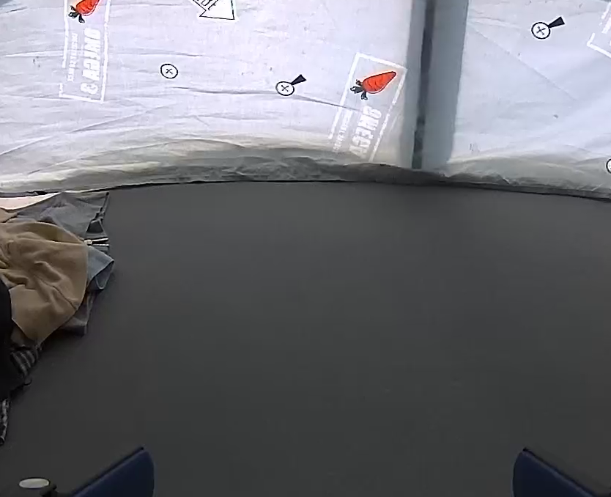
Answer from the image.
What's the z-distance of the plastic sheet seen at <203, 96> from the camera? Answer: 868 millimetres
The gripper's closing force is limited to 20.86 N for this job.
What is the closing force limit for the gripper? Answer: The closing force limit is 20.86 N.
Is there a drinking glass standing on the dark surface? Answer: No, there isn't.
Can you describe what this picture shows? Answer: A mostly bare dark grey surface has a pile of clothes or fabric at its left edge, with pale printed sheeting along the back and the dark tips of a gripper at the bottom.
